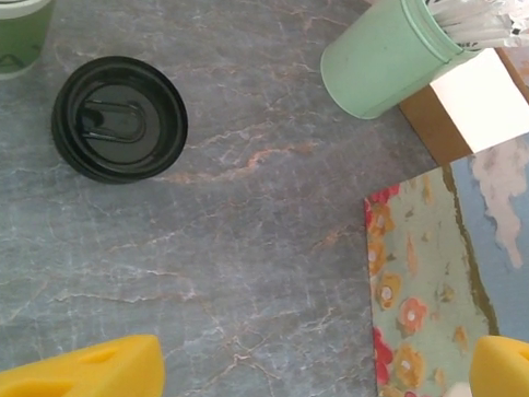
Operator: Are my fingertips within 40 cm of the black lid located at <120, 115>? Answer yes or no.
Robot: yes
